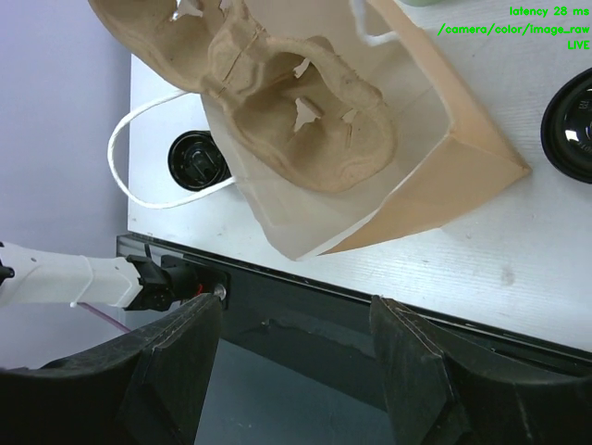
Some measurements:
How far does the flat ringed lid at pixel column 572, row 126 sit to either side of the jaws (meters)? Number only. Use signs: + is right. 0.200
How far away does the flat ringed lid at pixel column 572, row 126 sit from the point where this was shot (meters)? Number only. 0.256
